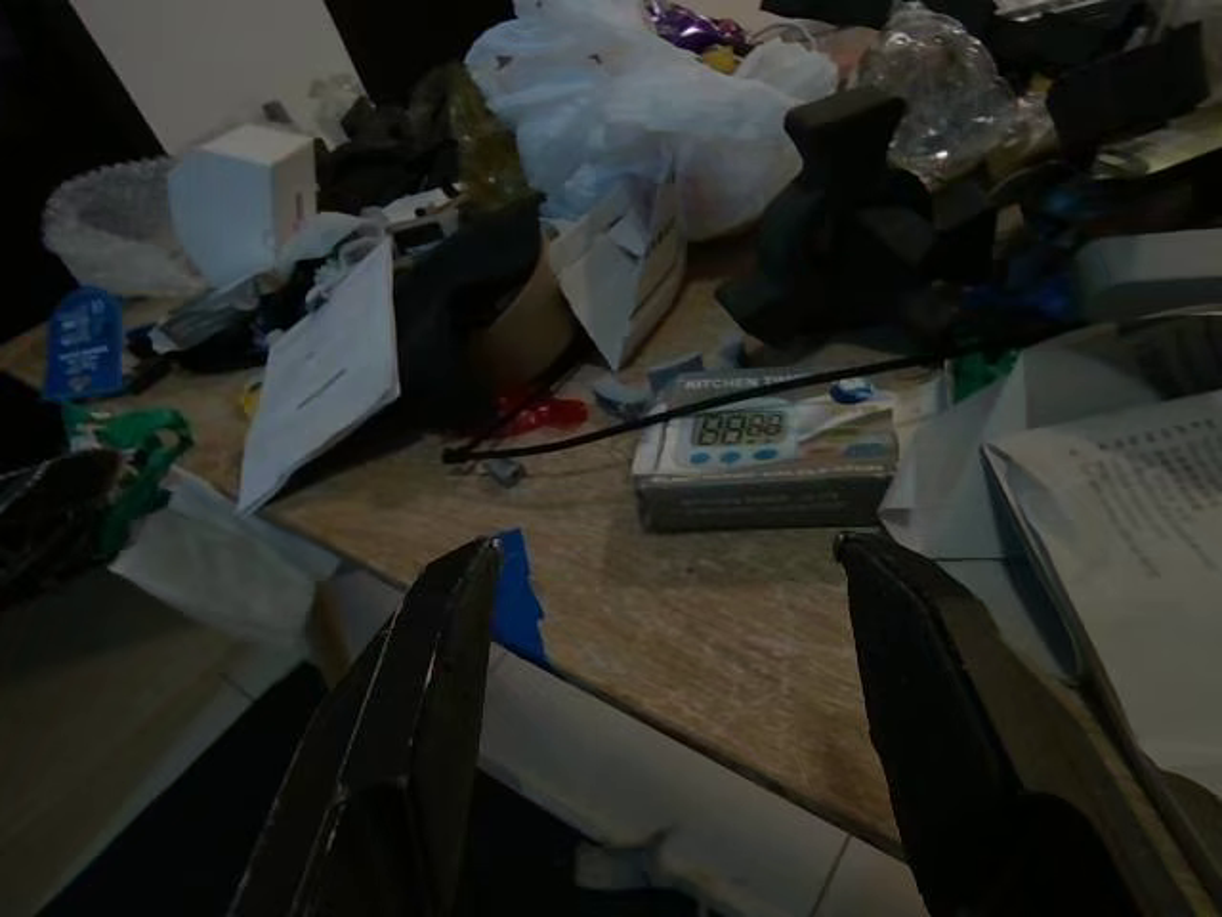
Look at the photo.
1. Along whichever side is longest, how long is the packaged kitchen timer? I need it in centimeters.
8.1 centimetres
2. How far into the scene is the packaged kitchen timer, counting from the camera? I need it in centimeters.
22.9 centimetres
